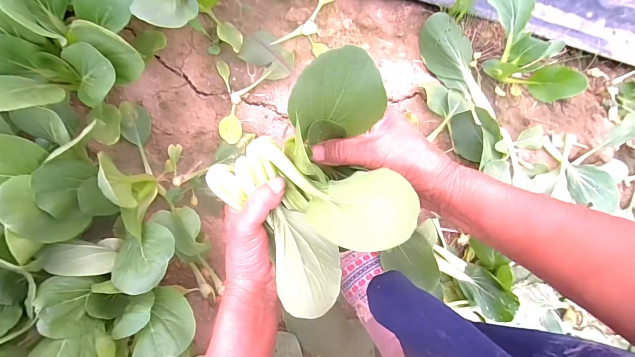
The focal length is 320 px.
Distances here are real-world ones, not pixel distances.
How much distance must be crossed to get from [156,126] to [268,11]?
0.759ft

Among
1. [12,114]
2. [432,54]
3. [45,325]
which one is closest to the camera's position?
[45,325]

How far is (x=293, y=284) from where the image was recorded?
0.873 ft

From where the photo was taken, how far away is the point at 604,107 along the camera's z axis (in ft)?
1.76

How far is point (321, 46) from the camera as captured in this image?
473 millimetres

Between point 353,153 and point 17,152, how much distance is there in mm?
322

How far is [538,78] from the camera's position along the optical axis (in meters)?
0.42

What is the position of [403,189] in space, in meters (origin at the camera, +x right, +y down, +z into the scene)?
(0.062, 0.008, 0.229)

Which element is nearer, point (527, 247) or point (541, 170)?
point (527, 247)

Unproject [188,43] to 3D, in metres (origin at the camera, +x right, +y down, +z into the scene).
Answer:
(-0.180, -0.188, 0.440)

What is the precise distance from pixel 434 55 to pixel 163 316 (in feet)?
1.65

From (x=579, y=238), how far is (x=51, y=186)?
0.45m

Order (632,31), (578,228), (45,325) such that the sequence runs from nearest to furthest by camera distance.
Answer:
(578,228) < (45,325) < (632,31)

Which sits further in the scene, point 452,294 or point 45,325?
point 452,294

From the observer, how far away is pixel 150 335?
0.32m

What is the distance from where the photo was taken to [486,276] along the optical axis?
0.46 meters

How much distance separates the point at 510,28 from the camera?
1.439 ft

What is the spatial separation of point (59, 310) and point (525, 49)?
2.112 ft

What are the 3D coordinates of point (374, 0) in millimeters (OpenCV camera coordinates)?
(89, -277, 493)

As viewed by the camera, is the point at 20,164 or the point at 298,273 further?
the point at 20,164

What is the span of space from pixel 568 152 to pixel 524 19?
0.21m

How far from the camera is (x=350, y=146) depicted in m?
0.28

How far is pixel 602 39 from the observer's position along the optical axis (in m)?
0.54
